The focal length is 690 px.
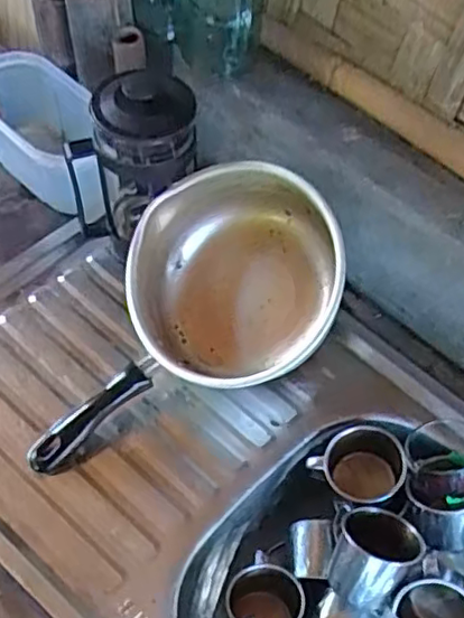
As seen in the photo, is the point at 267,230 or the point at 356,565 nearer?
the point at 356,565

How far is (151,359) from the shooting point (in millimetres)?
616

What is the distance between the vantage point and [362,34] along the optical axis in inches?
26.57

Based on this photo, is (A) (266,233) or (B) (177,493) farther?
(A) (266,233)

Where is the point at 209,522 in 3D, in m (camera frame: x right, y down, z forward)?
(-0.020, 0.186, 0.571)

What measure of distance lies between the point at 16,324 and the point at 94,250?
119 mm

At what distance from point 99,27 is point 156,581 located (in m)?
0.511

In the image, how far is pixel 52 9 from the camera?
76.1 cm

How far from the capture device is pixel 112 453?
2.024ft

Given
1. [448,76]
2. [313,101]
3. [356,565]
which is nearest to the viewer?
[356,565]

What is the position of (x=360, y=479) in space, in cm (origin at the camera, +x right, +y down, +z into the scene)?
(13.0, 17.5, 67.6)

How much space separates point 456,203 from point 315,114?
0.527 ft

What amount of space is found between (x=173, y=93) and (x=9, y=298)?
0.253 m

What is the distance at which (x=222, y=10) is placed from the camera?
27.04 inches

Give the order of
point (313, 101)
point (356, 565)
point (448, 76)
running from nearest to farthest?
point (356, 565) < point (448, 76) < point (313, 101)

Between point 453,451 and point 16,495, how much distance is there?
0.398 m

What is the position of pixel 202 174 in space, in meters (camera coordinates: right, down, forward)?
(-0.026, -0.112, 0.644)

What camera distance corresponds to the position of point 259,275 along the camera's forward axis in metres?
0.691

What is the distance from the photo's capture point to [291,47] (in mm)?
740

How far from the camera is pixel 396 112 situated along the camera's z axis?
2.269 feet

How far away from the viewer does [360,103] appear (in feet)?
2.345

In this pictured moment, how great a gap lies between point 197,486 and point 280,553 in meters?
0.135
